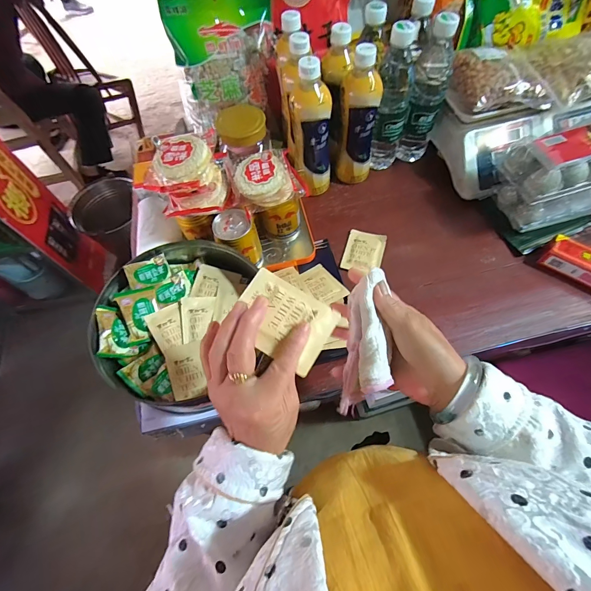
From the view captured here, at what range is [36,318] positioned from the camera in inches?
53.50

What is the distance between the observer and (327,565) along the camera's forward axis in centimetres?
17.6

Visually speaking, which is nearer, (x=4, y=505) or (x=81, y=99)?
(x=4, y=505)

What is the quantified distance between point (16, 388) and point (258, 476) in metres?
1.437

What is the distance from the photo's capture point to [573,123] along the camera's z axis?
1.688ft

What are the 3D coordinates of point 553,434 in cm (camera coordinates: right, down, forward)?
(20.6, 11.1, 24.8)

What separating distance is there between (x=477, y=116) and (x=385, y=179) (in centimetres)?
16.4

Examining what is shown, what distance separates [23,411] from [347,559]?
152.2 cm

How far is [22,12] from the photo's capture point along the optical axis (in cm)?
122.1

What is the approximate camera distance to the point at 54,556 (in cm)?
104.6

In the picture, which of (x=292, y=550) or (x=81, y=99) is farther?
(x=81, y=99)

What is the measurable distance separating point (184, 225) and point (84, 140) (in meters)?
1.416

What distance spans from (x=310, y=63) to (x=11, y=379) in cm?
149.2

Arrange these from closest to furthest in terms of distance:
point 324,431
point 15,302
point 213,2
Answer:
1. point 213,2
2. point 324,431
3. point 15,302

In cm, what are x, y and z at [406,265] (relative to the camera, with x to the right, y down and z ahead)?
(17.9, -4.8, 51.2)

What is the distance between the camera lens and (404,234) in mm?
533

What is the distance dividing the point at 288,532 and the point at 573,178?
0.532 meters

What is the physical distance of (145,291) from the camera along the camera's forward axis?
42.9cm

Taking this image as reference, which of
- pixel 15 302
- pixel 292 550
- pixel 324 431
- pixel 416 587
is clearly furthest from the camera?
pixel 15 302

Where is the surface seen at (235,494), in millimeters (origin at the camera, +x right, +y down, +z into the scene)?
(-46, 155, 249)

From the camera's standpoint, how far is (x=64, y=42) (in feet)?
4.370

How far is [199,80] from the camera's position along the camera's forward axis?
0.547 metres

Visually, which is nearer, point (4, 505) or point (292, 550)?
point (292, 550)
